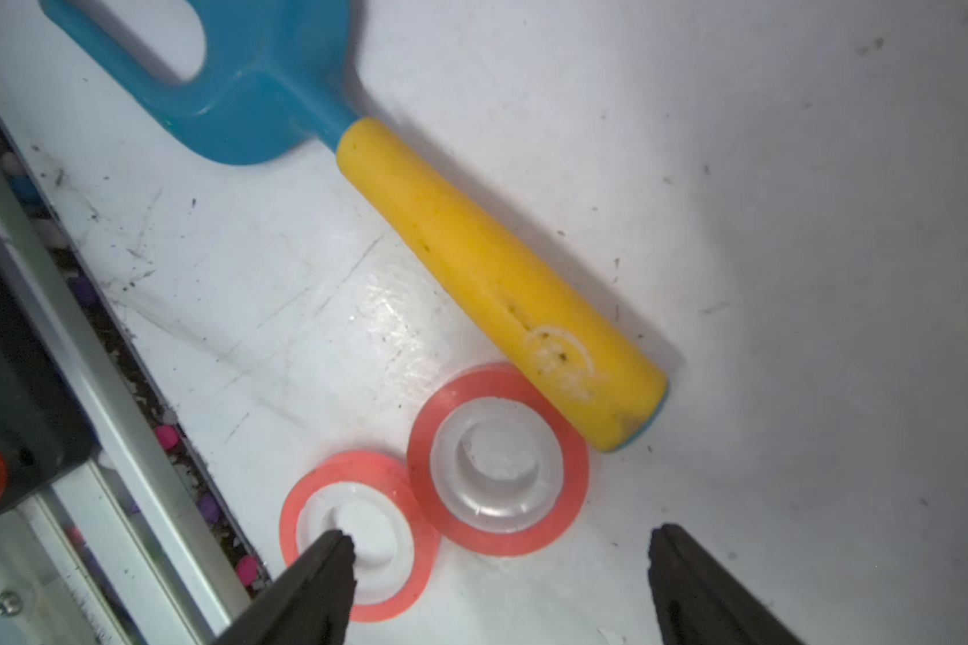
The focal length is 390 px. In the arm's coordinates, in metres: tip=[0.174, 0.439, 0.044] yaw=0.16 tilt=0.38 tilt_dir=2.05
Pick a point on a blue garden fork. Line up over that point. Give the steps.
Blue garden fork: pixel (490, 260)
Where the gripper would land: (510, 491)
Offset right in the picture ≈ -0.003 m
Offset up in the picture ≈ 0.065 m
Picture right, in the arm's axes = (cos(yaw), sin(yaw)) = (cos(0.16), sin(0.16)) = (0.987, 0.159)
Picture up, in the arm's axes = (-sin(yaw), cos(yaw)) = (-0.159, 0.987)
Move = offset right * picture right + offset up * picture up = -0.003 * (0.987, 0.159) + 0.065 * (-0.159, 0.987) = (-0.013, 0.064) m
Target = tip + move = (0.174, 0.439) + (-0.013, 0.064) = (0.161, 0.503) m
Distance to move = sqrt((-0.013)^2 + 0.064^2) = 0.065 m
Already lined up (within 0.02 m)? 0.065 >= 0.02, so no
